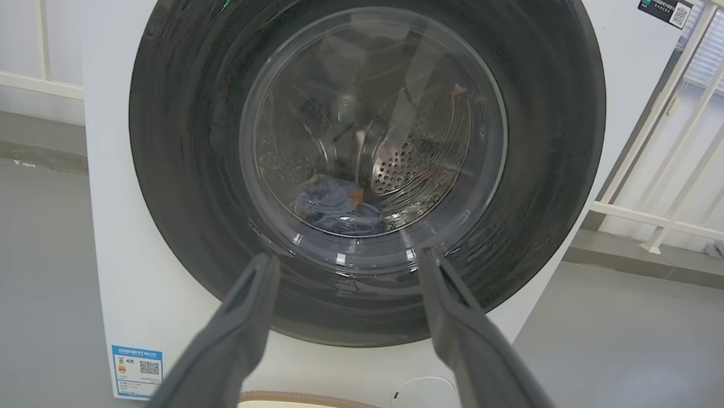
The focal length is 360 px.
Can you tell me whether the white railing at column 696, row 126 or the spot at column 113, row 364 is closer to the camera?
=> spot at column 113, row 364
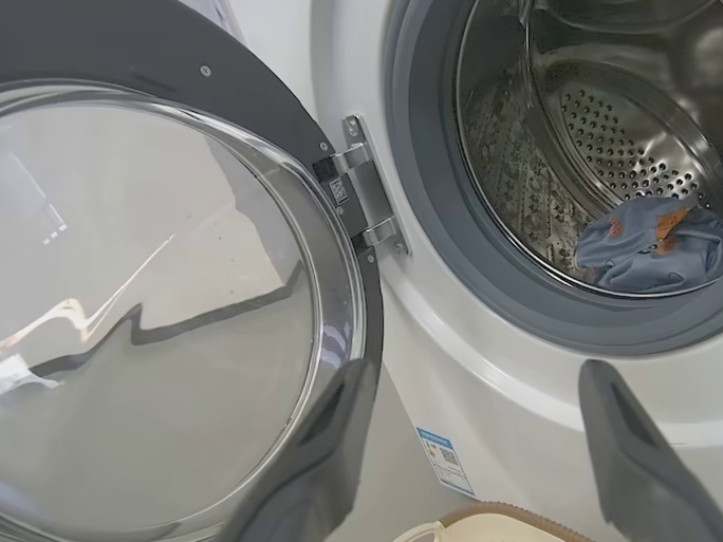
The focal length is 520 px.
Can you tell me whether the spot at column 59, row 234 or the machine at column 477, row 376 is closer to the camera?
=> spot at column 59, row 234
